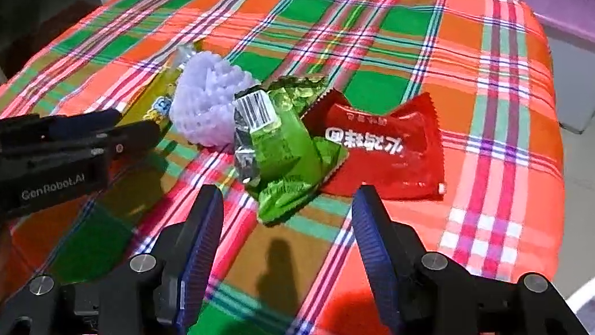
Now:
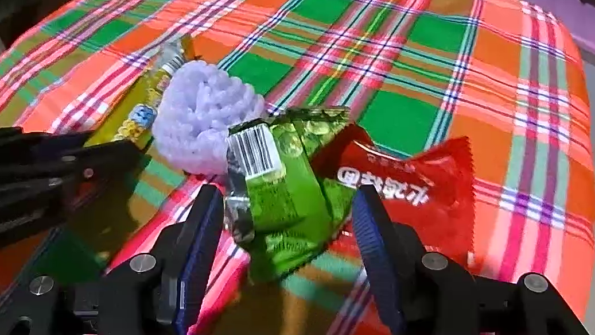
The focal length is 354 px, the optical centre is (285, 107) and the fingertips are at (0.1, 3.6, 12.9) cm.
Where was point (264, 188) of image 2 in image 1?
[265, 137]
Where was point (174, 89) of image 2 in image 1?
[186, 74]
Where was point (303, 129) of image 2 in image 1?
[292, 93]
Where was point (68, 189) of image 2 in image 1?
[105, 159]
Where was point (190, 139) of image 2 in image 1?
[203, 111]
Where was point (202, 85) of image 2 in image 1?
[209, 70]
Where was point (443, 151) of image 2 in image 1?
[411, 107]
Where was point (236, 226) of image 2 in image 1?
[245, 174]
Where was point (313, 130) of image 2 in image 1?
[300, 94]
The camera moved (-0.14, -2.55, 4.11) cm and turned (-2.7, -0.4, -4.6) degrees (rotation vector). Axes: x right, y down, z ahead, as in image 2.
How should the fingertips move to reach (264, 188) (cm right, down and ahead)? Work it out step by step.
In image 1: (265, 137)
Lens distortion: small
Without the rotation = (265, 137) rotated by (2.7, 0.4, 4.6) degrees = (266, 119)
Disparity in y = 119 - 188 = -69 px
Pixels from centre = 119 - 107 = 12 px
Depth = (focal length * move down - pixels from centre * move ahead) / disparity = (354 * (-2.55) - 12 * 4.11) / (-69) = (-902.7 - 49.32) / (-69) = -952.02 / (-69) = 13.8 cm
Right of the camera = (x - centre x) * depth / focal length = (264 - 285) * 13.8 / 354 = -0.8 cm
Down from the camera = (y - centre y) * depth / focal length = (188 - 107) * 13.8 / 354 = 3.2 cm
From the fingertips = (right, down, depth) - fingertips = (-0.8, 3.2, 13.8) - (0.1, 3.6, 12.9) = (-0.9, -0.4, 0.9) cm
Would closing now pinch that exact spot? maybe
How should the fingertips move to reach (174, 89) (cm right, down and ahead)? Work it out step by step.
In image 1: (186, 74)
Lens distortion: small
Without the rotation = (186, 74) rotated by (2.7, 0.4, 4.6) degrees = (192, 49)
Disparity in y = 49 - 89 = -40 px
Pixels from centre = 49 - 107 = -58 px
Depth = (focal length * move down - pixels from centre * move ahead) / disparity = (354 * (-2.55) - (-58) * 4.11) / (-40) = (-902.7 - (-238.38)) / (-40) = -664.32 / (-40) = 16.6 cm
Right of the camera ~ -5.4 cm
Down from the camera ~ -0.9 cm
From the fingertips = (right, down, depth) - fingertips = (-5.4, -0.9, 16.6) - (0.1, 3.6, 12.9) = (-5.5, -4.5, 3.7) cm
Would closing now pinch that exact spot? no
